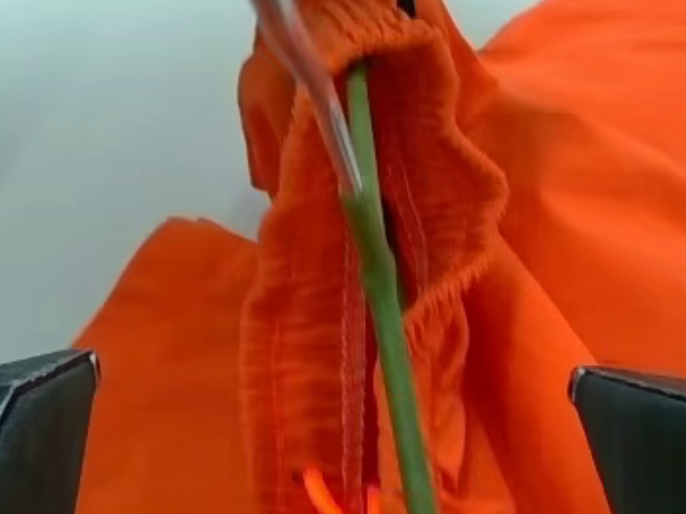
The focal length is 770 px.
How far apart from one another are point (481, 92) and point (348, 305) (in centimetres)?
12.9

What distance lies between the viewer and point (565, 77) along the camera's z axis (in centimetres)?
29.1

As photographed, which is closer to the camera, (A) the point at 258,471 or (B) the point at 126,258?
(A) the point at 258,471

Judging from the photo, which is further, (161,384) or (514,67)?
(514,67)

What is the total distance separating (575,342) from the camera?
0.205 metres

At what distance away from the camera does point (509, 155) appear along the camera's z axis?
253 millimetres

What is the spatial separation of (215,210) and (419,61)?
0.496ft

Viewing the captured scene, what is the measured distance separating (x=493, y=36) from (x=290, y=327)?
0.715ft

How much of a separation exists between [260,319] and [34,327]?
5.43 inches

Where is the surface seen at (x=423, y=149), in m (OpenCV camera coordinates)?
(0.016, -0.022, 0.166)

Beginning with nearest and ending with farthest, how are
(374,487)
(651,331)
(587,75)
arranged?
(374,487) → (651,331) → (587,75)

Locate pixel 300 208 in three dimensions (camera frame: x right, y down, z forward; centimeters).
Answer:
(-0.8, -0.9, 14.9)

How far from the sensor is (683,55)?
0.989ft

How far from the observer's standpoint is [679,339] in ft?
0.691

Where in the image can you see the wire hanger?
(393, 335)

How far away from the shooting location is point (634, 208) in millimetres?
240

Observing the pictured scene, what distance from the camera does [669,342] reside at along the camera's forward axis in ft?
0.690

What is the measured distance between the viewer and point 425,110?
0.522 ft
